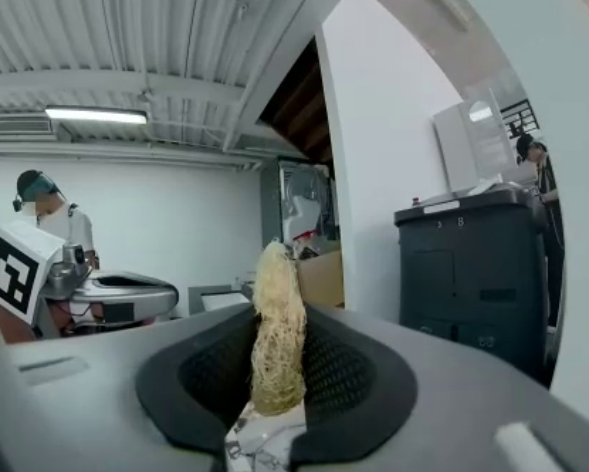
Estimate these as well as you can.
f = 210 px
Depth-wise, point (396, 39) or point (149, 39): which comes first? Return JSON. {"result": "point (149, 39)"}
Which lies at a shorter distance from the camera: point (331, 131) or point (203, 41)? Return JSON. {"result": "point (331, 131)"}
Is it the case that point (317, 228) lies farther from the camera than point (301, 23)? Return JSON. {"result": true}
